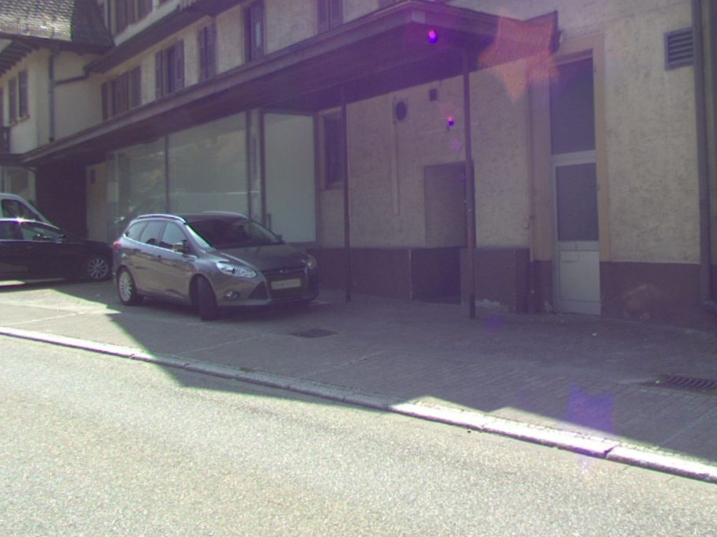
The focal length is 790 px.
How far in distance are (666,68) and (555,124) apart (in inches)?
80.9

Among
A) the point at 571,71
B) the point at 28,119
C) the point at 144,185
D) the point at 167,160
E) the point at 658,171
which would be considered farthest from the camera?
the point at 28,119

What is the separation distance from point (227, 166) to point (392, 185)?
6.58 m

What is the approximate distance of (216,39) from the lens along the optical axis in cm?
1898

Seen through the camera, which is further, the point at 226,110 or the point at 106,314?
the point at 226,110

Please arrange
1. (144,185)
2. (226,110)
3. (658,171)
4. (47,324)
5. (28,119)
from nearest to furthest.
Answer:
(658,171) → (47,324) → (226,110) → (144,185) → (28,119)

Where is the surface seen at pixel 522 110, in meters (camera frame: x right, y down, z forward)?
(2.28, -2.12, 10.67)

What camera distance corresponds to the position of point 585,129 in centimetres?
1005

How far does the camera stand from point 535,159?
10.5 meters

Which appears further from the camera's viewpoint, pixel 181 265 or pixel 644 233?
pixel 181 265

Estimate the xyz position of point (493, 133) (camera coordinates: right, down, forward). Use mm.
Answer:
(1963, -1902, 11185)

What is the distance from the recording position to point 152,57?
22.7 m

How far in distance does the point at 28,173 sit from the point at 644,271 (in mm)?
22189

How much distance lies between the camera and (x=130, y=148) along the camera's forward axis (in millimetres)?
21067

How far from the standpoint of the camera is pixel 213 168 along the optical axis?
1920cm

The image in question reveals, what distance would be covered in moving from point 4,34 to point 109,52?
2.90 metres

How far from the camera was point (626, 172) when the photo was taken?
9.29 m

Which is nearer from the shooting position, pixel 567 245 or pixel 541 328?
pixel 541 328

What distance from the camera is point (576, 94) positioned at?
10.1 metres

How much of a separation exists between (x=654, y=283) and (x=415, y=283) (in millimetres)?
4423

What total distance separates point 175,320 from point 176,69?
11.0 m

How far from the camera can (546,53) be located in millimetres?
10129

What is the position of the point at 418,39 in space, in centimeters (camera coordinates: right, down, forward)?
(75, -279, 969)
